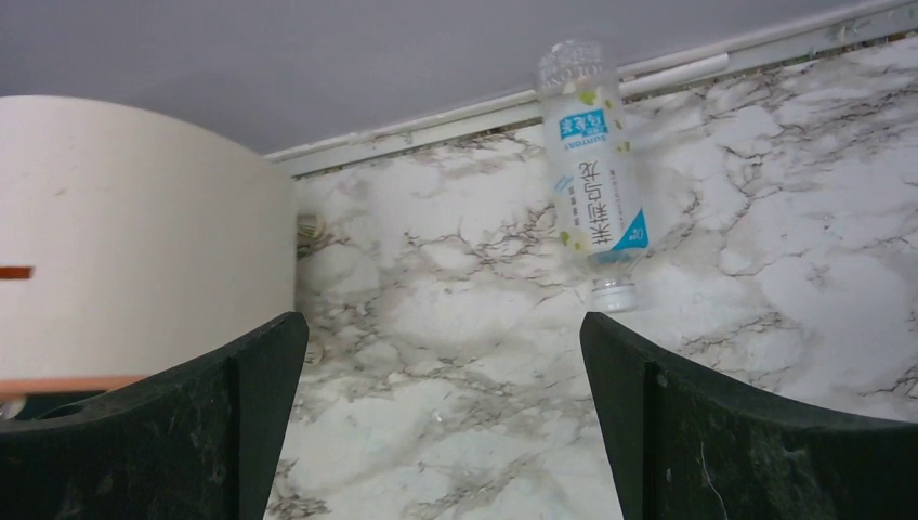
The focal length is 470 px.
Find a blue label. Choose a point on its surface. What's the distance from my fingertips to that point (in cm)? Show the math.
Where the fingertips would meet: pixel (440, 321), depth ≈ 14.9 cm
Blue label: pixel (581, 125), depth ≈ 33.7 cm
Forward = object depth - fingertip depth = 33.7 - 14.9 = 18.8 cm
Right of the fingertips ≈ 9.3 cm
Down from the fingertips ≈ -11.8 cm
Straight-line distance = √(forward² + right² + down²) = √(18.8² + 9.3² + (-11.8)²) = 24.1 cm
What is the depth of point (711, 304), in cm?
34.5
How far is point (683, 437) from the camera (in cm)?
8.3
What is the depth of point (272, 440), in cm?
12.2
